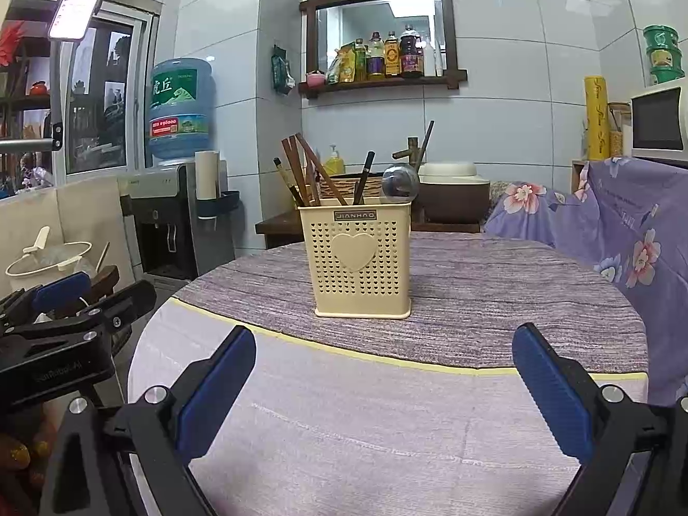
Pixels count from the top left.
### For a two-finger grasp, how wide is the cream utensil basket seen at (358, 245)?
My estimate is 133 millimeters.

